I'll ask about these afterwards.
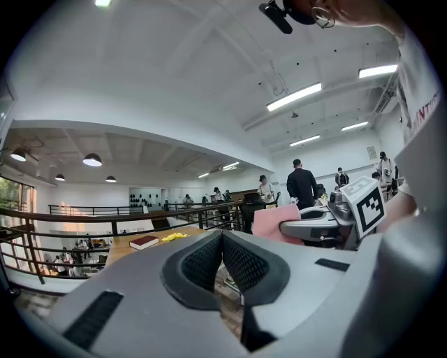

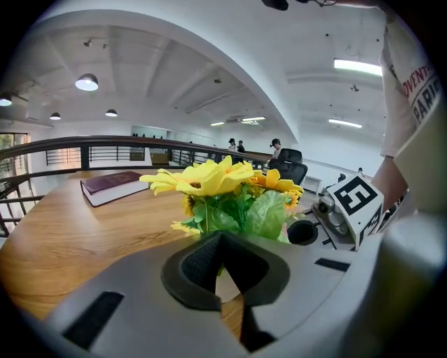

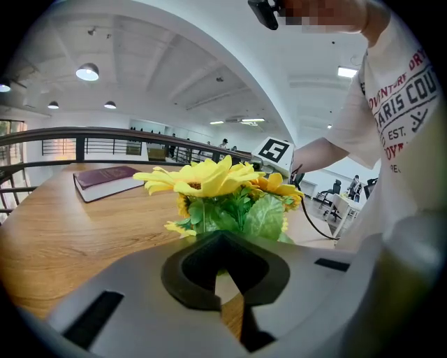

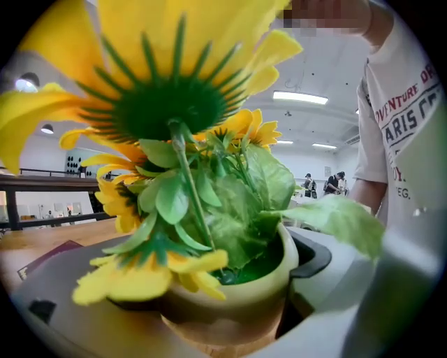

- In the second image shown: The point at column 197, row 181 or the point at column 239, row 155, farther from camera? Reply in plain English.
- The point at column 239, row 155.
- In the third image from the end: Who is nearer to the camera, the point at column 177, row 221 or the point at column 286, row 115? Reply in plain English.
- The point at column 177, row 221, I think.
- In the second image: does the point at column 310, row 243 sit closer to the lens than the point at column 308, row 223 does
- yes
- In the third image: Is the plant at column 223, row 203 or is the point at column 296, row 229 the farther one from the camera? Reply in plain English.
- Farther: the point at column 296, row 229
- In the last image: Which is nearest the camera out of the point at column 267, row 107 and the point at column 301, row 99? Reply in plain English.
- The point at column 301, row 99, I think.
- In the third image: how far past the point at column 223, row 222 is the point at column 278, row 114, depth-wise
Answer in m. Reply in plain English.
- 1.88 m, approximately.
